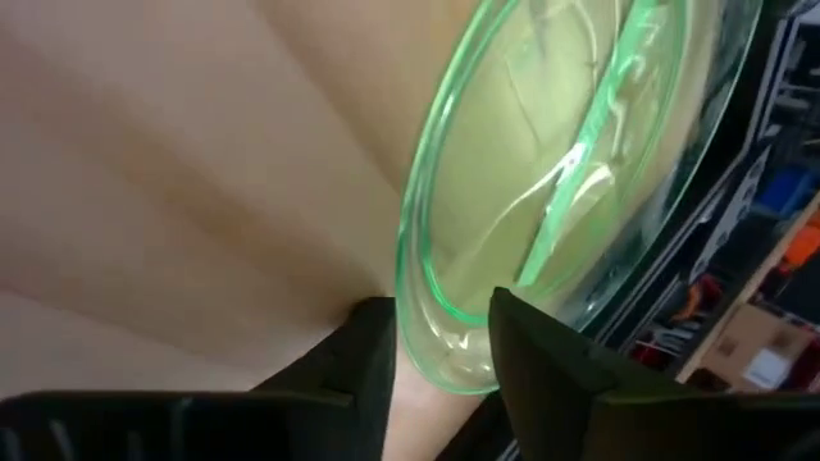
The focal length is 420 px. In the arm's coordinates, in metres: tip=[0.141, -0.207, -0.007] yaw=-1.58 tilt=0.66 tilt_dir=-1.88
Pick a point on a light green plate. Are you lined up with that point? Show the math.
Light green plate: pixel (563, 167)
Spot straight below the gripper: (428, 288)
Error right in the picture ≈ 0.055 m
Error up in the picture ≈ 0.022 m
Picture right, in the arm's axes = (cos(yaw), sin(yaw)) = (cos(-1.58), sin(-1.58)) = (-0.009, -1.000)
Picture up, in the arm's axes = (-sin(yaw), cos(yaw)) = (1.000, -0.009)
Move = error right × picture right + error up × picture up = 0.055 × (-0.009, -1.000) + 0.022 × (1.000, -0.009) = (0.022, -0.055) m
Target = tip + move = (0.141, -0.207) + (0.022, -0.055) = (0.163, -0.262) m
Distance to move = √(0.022² + (-0.055)²) = 0.059 m
Lined up (within 0.02 m)? 0.059 ≥ 0.02, so no
